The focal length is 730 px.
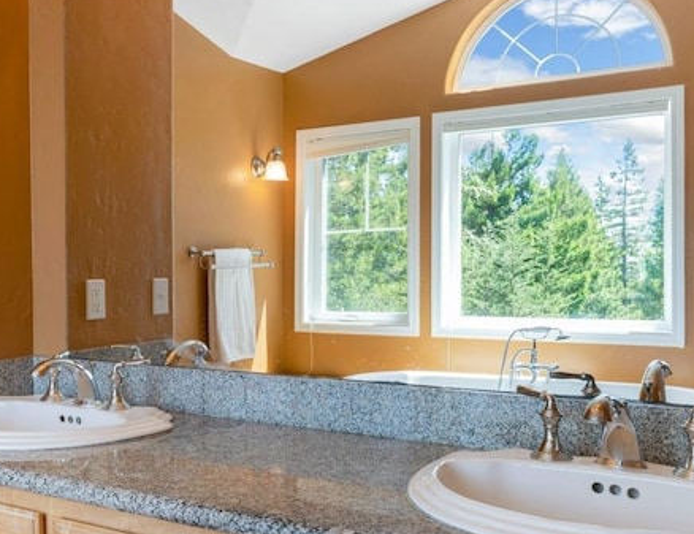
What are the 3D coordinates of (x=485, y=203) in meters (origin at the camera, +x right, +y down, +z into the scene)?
(0.27, -0.12, 1.45)

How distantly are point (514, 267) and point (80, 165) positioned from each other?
47.9 inches

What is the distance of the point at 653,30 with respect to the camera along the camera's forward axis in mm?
1308

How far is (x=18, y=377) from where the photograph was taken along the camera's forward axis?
198cm

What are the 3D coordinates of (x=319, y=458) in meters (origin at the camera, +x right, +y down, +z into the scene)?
(-0.05, 0.34, 1.30)

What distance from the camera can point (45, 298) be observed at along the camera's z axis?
6.60 ft

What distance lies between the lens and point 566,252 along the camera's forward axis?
54.0 inches

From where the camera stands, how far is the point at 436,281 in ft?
4.89

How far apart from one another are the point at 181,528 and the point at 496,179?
86 cm

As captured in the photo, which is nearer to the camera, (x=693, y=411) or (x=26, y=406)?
(x=693, y=411)

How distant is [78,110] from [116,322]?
0.58 metres

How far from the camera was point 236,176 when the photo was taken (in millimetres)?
1714

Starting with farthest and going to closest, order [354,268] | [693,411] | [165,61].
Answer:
1. [165,61]
2. [354,268]
3. [693,411]

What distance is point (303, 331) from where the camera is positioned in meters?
1.63

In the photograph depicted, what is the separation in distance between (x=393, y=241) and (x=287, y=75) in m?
0.46

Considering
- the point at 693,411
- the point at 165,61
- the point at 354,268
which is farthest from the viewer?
the point at 165,61

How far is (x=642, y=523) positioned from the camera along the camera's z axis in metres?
1.09

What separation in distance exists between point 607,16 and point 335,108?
58 centimetres

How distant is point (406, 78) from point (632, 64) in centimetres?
45

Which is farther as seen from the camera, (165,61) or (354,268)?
(165,61)

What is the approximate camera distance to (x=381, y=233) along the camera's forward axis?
156 centimetres

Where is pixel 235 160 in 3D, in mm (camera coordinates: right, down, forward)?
(-260, -246, 1714)

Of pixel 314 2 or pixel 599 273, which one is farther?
pixel 314 2
